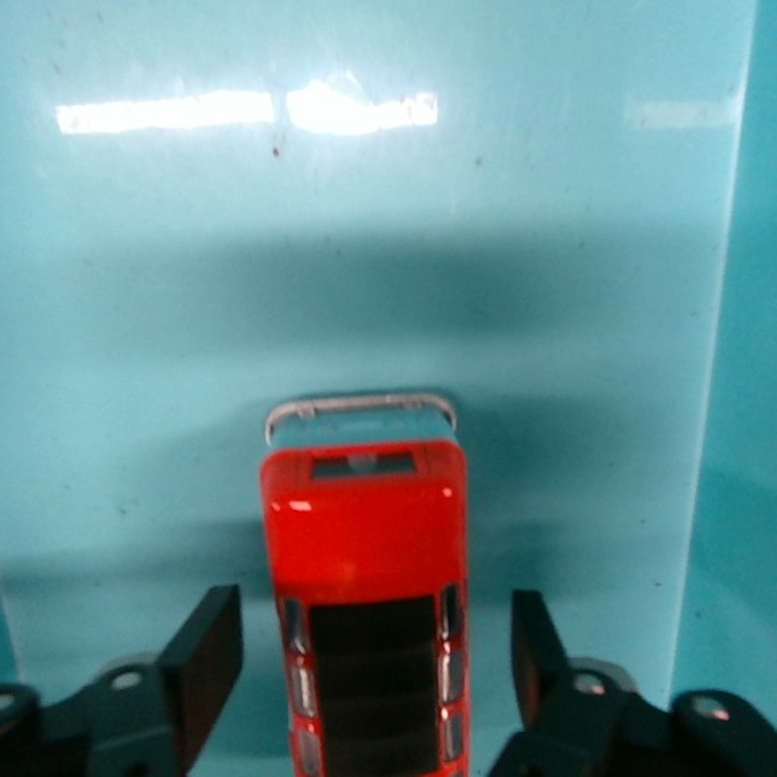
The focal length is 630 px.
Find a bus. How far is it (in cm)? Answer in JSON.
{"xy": [368, 599], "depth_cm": 14.1}
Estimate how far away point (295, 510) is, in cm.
13.6
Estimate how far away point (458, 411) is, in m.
0.181
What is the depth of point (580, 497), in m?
0.192
